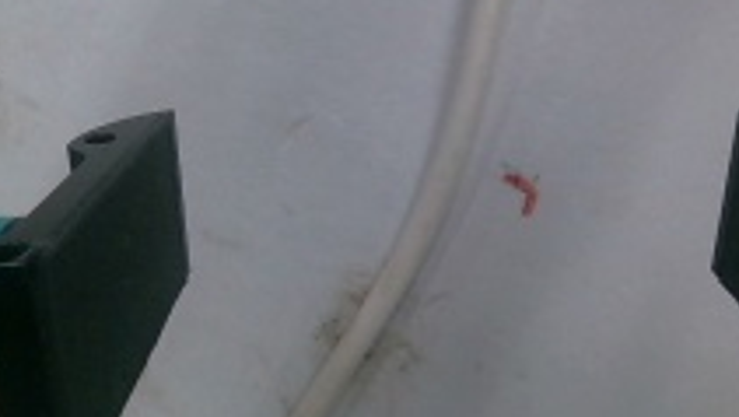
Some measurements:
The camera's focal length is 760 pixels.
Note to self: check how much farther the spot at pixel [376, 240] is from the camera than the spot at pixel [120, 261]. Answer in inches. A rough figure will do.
Something like 4 in.
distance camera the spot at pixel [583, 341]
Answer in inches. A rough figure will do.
The depth is 7 in.
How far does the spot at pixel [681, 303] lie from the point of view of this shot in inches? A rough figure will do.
7 in, roughly.
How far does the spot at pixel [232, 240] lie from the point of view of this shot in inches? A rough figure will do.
About 8 in.
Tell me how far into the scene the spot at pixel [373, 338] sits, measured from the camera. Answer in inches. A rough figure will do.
Approximately 8 in.
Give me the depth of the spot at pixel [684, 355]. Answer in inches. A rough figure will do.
7 in from the camera.
